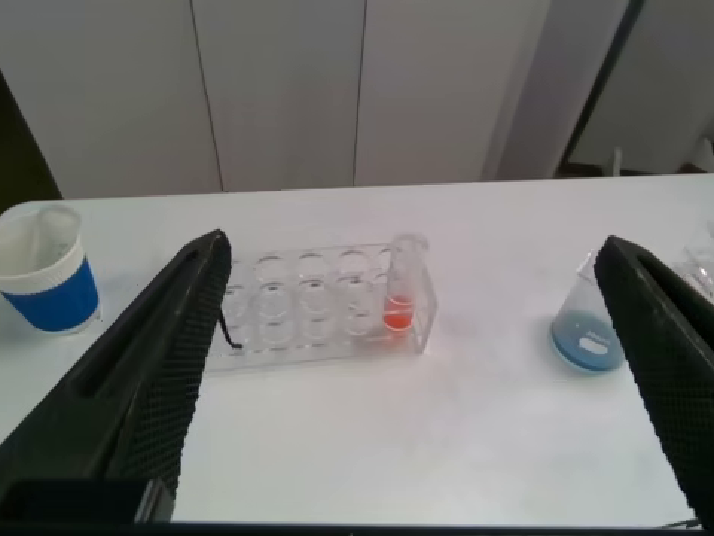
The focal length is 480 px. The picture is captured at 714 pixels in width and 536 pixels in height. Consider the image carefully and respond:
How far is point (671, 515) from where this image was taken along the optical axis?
1.198ft

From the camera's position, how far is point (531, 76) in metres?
1.25

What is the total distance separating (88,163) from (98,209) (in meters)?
0.77

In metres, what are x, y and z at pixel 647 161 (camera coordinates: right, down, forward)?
(1.097, -0.401, 1.773)

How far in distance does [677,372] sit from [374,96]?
1244mm

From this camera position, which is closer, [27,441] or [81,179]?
[27,441]

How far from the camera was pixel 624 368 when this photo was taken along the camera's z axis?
1.480 ft

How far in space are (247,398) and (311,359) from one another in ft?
0.21

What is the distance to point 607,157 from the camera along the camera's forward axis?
177.7cm

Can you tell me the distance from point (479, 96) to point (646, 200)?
1.933 feet

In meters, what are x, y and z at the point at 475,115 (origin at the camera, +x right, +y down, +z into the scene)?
(0.288, -0.370, 1.158)

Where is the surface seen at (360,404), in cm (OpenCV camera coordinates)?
(0.4, 11.7, 41.2)

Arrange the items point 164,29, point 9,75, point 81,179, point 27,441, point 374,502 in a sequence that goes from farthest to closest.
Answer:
point 81,179 → point 164,29 → point 9,75 → point 374,502 → point 27,441

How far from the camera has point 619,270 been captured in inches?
4.27

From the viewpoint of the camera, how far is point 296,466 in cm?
37.4

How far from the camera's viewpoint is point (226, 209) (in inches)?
22.18

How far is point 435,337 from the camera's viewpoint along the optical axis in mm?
462

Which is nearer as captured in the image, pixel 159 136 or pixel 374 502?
pixel 374 502

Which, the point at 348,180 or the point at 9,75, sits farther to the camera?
the point at 348,180

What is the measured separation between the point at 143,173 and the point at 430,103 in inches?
30.52

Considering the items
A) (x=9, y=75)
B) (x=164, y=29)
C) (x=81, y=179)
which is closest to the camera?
(x=9, y=75)

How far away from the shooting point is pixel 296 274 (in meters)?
0.43

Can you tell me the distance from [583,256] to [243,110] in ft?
3.32
